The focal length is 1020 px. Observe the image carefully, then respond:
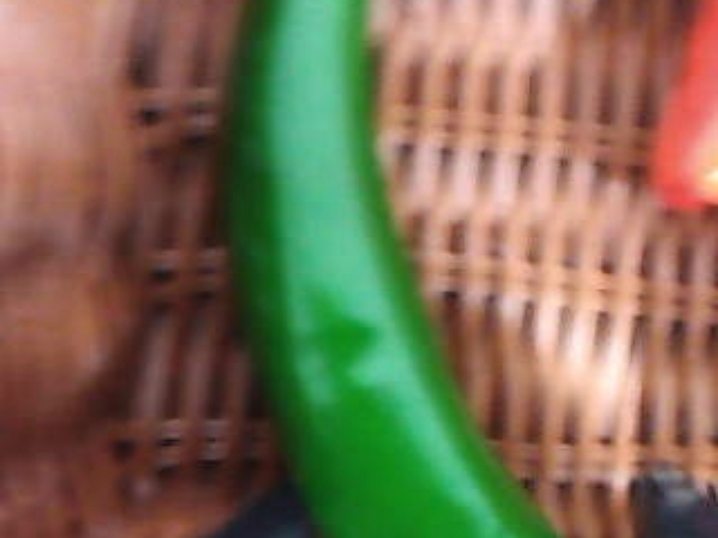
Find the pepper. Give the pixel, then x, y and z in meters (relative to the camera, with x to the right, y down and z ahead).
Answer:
(353,312), at (-0.001, 0.005, 0.106)

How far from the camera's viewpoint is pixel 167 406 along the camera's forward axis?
13.1 cm

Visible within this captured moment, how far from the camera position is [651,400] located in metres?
0.134

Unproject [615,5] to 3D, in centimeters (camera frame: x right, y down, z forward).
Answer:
(3.3, -3.4, 12.9)

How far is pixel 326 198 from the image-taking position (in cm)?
10.9

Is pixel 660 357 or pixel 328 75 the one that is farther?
pixel 660 357

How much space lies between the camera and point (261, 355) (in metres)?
0.111

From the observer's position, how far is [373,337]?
0.106m

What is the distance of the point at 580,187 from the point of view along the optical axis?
13.1 centimetres

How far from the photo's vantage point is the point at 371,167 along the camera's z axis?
0.372ft

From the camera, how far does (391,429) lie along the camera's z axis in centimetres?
10.4

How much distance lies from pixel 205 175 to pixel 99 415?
32 millimetres

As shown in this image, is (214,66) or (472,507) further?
(214,66)

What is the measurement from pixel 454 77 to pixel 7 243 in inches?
2.18

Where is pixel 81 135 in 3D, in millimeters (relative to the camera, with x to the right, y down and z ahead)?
(-32, -15, 124)

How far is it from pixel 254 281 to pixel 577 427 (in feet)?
0.166

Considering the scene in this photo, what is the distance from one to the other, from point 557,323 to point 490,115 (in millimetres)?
29
